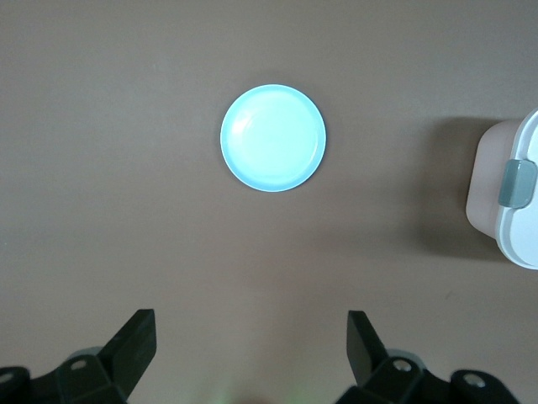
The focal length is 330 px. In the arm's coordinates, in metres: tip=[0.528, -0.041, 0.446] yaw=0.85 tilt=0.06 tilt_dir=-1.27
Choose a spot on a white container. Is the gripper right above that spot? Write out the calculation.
White container: pixel (503, 198)
Going straight down, the gripper lands at: (274, 204)
Error right in the picture ≈ 0.321 m
Error up in the picture ≈ 0.027 m
Picture right, in the arm's axes = (cos(yaw), sin(yaw)) = (cos(0.85), sin(0.85)) = (0.660, 0.751)
Picture up, in the arm's axes = (-sin(yaw), cos(yaw)) = (-0.751, 0.660)
Move = error right × picture right + error up × picture up = 0.321 × (0.660, 0.751) + 0.027 × (-0.751, 0.660) = (0.192, 0.259) m
Goal = tip + move = (0.528, -0.041) + (0.192, 0.259) = (0.720, 0.218) m
Length of the move = √(0.192² + 0.259²) = 0.322 m
Lined up (within 0.02 m)? 0.322 ≥ 0.02, so no
